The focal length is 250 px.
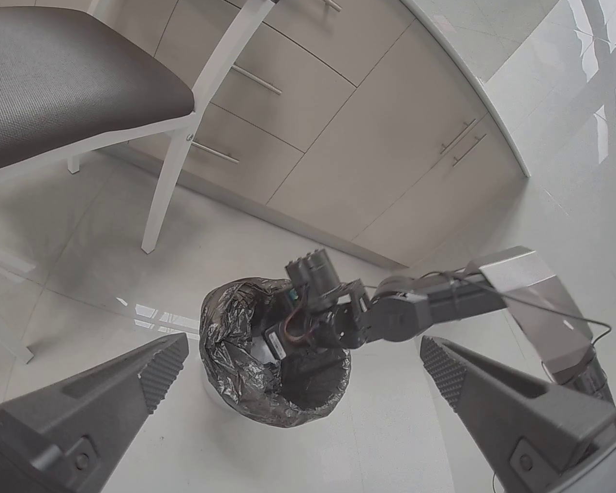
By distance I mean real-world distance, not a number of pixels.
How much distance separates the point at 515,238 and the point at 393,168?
0.572 metres

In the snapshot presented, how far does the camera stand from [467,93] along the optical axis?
0.547 m

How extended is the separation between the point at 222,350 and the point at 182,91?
1.189 feet

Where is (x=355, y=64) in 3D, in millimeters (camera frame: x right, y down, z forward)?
(113, -415, 481)

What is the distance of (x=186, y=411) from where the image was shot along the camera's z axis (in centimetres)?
43.2

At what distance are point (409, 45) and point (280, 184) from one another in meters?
0.515

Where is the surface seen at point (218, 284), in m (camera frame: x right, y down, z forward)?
(-0.241, 0.106, 0.660)

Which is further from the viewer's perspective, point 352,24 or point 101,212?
point 101,212

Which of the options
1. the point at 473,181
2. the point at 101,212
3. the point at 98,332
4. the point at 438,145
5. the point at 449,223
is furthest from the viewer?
the point at 449,223

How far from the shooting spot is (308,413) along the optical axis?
320 millimetres

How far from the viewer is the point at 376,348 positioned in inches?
35.62

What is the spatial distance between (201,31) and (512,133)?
1221mm

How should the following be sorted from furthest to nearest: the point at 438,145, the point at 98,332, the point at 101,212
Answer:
the point at 438,145 → the point at 101,212 → the point at 98,332

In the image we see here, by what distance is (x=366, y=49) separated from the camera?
1.487ft

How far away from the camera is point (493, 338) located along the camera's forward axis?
77.4 cm

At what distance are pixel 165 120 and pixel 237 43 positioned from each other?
0.145 metres

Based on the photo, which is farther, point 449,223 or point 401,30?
point 449,223

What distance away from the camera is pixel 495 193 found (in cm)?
86.5

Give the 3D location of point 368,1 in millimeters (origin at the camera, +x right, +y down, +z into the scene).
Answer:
(132, -505, 366)

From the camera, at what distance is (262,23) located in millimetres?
392

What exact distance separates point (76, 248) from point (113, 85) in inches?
17.92

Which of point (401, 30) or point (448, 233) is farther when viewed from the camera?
point (448, 233)

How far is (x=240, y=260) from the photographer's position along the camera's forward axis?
75.3cm
